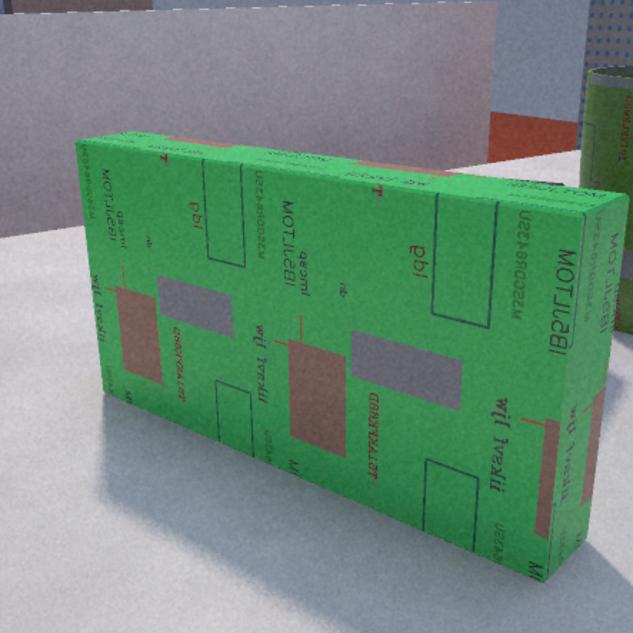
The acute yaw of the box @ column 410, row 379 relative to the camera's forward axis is 50°.
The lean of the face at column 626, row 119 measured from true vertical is 1°.
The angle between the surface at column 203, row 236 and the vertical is 0°.
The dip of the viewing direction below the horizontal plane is 20°.
